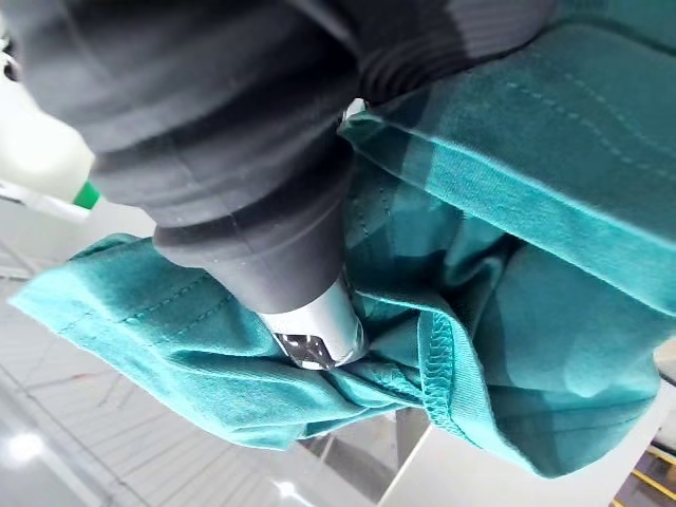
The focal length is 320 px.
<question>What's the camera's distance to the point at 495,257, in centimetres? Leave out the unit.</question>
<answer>9</answer>
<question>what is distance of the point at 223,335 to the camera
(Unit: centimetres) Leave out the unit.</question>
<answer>9</answer>
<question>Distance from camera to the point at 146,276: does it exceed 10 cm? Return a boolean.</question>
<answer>false</answer>
